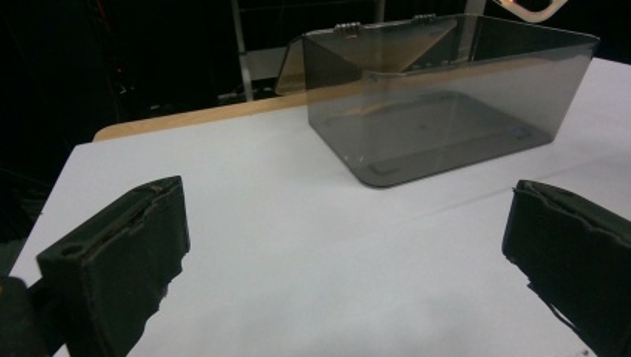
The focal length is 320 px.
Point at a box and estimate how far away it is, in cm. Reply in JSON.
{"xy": [447, 95], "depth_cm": 24.3}
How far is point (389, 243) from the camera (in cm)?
22.3
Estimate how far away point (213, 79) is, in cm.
156.3
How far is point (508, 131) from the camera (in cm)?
29.0
